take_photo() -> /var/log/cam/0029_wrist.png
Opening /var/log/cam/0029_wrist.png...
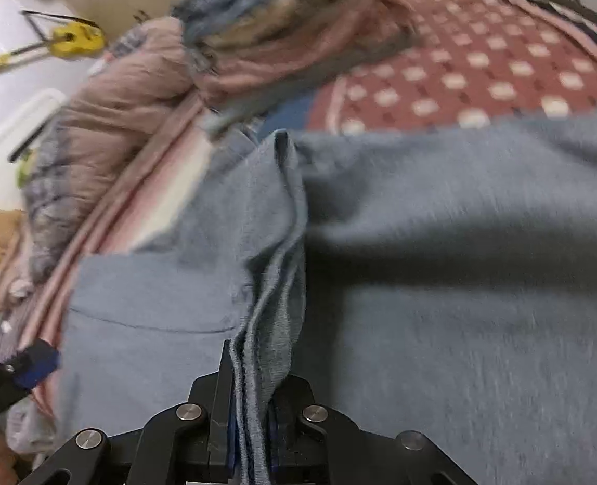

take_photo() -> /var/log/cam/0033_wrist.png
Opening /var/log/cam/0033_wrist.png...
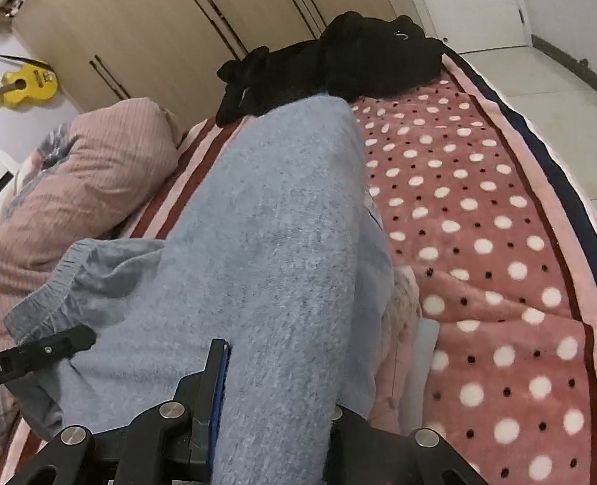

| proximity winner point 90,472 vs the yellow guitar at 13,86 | Point 90,472. |
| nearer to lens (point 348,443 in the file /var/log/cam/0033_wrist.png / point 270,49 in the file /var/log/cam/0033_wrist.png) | Point 348,443 in the file /var/log/cam/0033_wrist.png. |
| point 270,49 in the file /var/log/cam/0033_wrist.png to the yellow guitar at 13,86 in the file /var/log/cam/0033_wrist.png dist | 163.7 centimetres. |
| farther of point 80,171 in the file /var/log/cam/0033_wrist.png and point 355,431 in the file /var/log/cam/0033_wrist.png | Point 80,171 in the file /var/log/cam/0033_wrist.png. |
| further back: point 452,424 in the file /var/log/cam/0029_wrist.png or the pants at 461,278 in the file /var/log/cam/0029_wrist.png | The pants at 461,278 in the file /var/log/cam/0029_wrist.png. |
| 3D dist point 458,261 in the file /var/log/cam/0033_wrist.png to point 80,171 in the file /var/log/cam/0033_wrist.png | 77.1 centimetres. |
